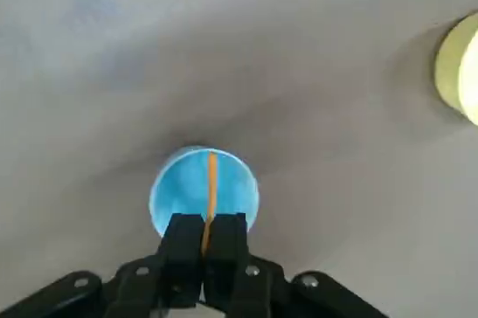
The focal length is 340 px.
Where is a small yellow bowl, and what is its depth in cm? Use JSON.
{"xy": [458, 65], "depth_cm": 29.1}
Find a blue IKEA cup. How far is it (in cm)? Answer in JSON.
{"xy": [174, 179], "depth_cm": 29.7}
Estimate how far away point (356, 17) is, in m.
0.30
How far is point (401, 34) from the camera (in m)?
0.32
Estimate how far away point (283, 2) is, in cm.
28.8
